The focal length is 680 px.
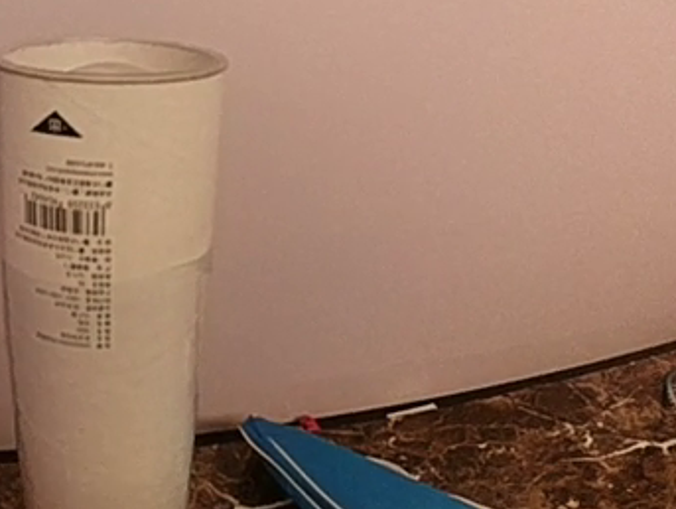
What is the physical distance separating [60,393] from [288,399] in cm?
48.2

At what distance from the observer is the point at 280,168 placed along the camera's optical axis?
1.782 feet

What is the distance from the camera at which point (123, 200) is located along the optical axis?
161 mm

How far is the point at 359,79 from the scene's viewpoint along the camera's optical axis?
0.541 m

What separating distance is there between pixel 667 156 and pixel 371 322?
428 millimetres

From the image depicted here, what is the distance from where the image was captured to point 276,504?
0.543m

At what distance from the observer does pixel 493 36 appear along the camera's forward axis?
579 mm

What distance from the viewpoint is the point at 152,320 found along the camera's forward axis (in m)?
0.182

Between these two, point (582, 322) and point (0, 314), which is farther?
point (582, 322)

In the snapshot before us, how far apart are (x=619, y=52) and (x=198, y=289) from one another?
0.617 m

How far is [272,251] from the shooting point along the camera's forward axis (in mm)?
572

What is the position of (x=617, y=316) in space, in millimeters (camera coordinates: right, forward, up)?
(372, 847, -84)

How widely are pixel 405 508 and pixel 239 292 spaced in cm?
22.8

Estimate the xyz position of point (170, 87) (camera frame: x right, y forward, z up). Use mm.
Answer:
(-40, 156, 40)

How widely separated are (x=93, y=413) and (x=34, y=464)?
0.041 meters

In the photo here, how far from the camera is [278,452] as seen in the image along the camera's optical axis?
0.516 metres

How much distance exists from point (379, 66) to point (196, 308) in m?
0.390

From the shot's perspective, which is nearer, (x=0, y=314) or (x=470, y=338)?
(x=0, y=314)

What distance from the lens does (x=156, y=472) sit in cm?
21.0

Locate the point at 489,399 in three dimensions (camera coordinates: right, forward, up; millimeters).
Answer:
(171, 732, -159)

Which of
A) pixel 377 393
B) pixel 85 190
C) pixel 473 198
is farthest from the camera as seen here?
pixel 377 393

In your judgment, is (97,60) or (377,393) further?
(377,393)

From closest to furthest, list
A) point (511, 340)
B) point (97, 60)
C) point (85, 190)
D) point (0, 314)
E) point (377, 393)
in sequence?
point (85, 190) → point (97, 60) → point (0, 314) → point (377, 393) → point (511, 340)
